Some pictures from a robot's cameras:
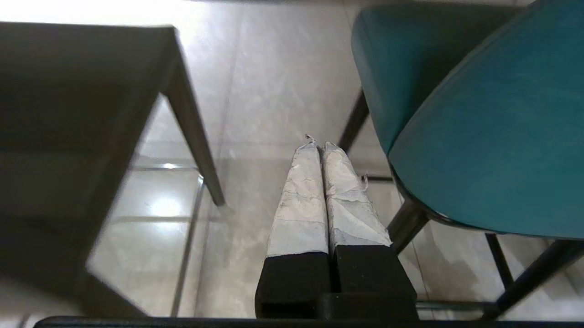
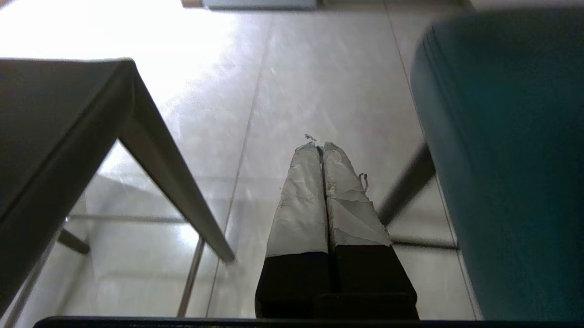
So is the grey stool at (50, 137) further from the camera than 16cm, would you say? Yes.
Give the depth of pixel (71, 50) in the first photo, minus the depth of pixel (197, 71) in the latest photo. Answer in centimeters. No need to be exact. -87cm.
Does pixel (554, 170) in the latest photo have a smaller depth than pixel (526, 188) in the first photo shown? Yes.
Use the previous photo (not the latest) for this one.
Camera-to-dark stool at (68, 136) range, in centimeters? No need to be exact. 32cm.
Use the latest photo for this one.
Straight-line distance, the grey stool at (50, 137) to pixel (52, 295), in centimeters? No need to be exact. 70cm.
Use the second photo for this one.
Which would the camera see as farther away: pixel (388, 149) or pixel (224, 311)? Pixel (388, 149).
